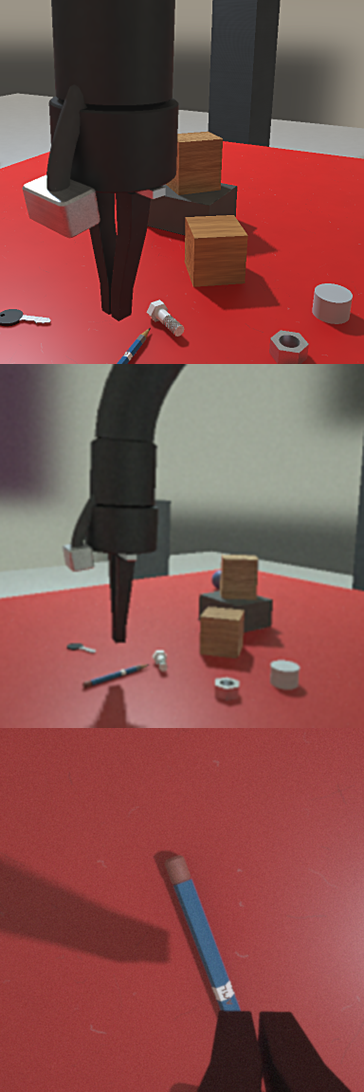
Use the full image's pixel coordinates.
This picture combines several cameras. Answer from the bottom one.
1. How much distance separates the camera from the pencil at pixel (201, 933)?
It's roughly 12.8 centimetres from the lens.
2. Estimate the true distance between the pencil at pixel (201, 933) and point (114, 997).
Looks like 4.5 centimetres.
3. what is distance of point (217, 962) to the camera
Close to 12.9 centimetres.
